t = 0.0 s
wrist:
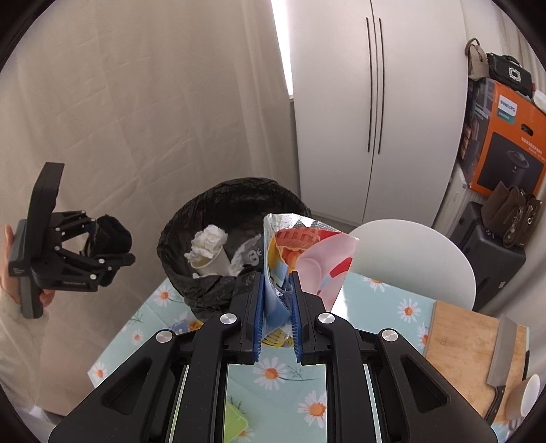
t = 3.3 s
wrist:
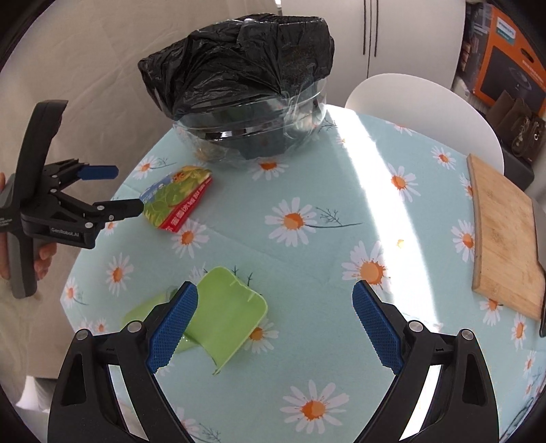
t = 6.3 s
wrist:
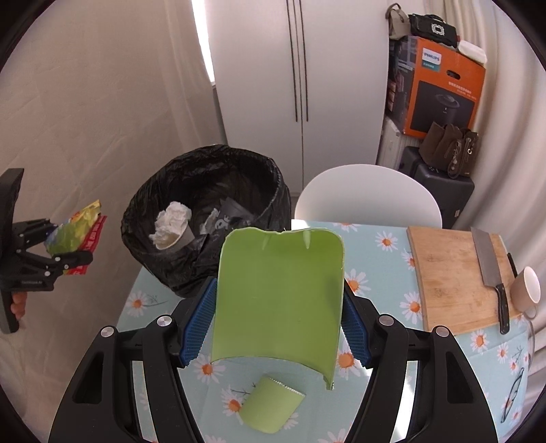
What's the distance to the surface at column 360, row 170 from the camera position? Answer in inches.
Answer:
18.5
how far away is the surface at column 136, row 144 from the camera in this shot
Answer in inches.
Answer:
22.5
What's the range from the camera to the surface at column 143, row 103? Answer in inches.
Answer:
21.7
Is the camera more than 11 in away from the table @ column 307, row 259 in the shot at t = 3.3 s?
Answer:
Nope.
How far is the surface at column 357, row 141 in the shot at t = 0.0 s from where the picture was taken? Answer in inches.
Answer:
41.9
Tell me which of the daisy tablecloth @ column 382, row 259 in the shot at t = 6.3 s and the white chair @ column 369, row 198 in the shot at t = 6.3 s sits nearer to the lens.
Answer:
daisy tablecloth
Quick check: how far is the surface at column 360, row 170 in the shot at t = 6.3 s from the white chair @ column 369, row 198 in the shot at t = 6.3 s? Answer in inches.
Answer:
2.8
